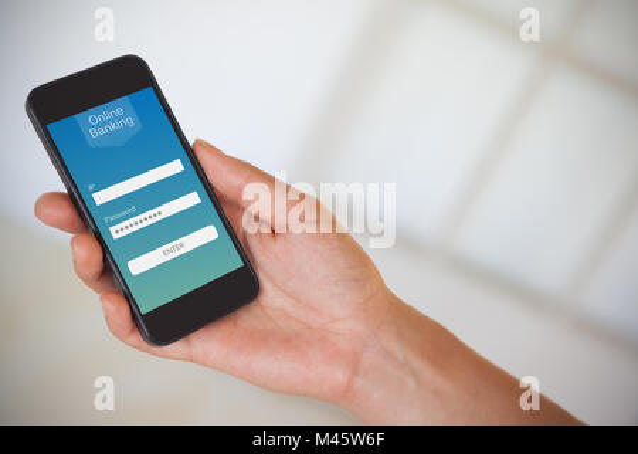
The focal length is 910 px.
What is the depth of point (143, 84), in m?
0.39
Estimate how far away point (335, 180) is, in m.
0.54
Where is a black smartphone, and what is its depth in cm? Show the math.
Pixel: (142, 197)
Opposite edges: (77, 73), (210, 319)
Size in the image = √((210 − 77)² + (319 − 73)²) = 280 px
Physical size ≈ 12.0 cm
Distance = focal length × physical size / size in the image = 910 × 12.0 / 280 = 39.0 cm
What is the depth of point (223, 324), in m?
0.40
